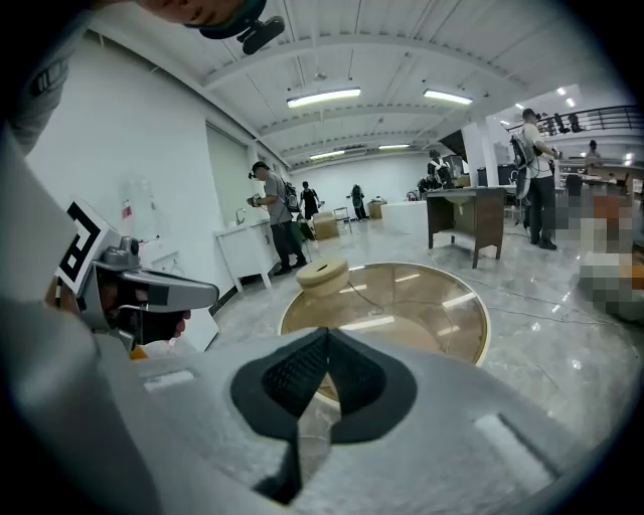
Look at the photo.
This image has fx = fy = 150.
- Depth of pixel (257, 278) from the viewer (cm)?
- About 223.7 cm
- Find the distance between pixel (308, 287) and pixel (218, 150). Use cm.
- About 297.5 cm
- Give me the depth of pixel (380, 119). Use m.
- About 3.265 m
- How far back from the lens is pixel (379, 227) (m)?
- About 3.963 m
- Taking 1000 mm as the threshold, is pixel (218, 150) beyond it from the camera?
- Yes
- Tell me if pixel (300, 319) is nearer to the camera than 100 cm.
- Yes
